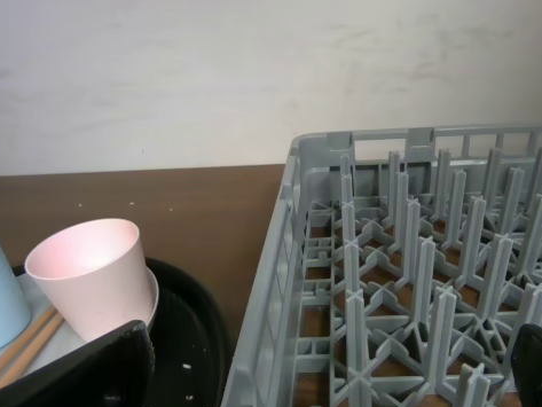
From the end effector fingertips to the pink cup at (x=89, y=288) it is 24 cm.
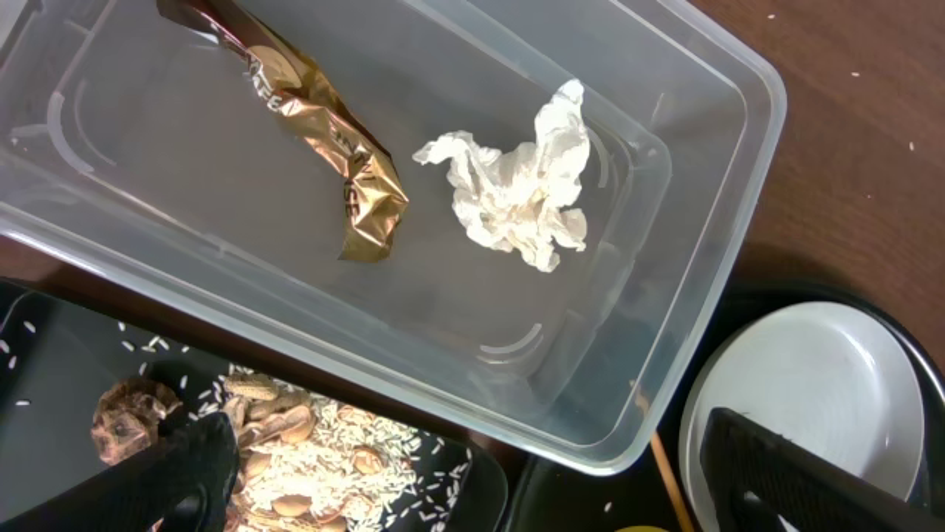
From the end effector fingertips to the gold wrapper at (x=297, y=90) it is 20 cm.
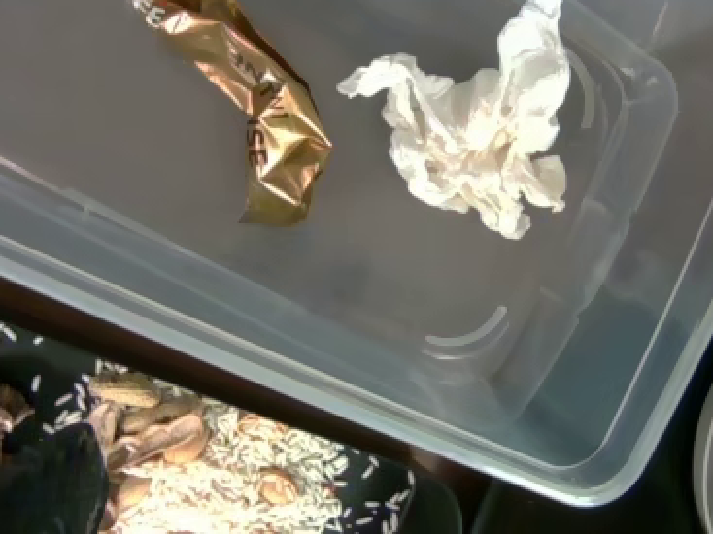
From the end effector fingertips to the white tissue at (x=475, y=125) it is 16 cm.
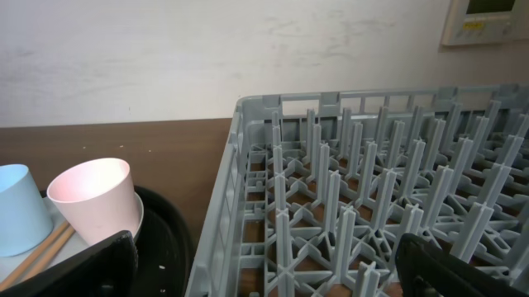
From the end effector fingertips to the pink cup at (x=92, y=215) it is 24 cm.
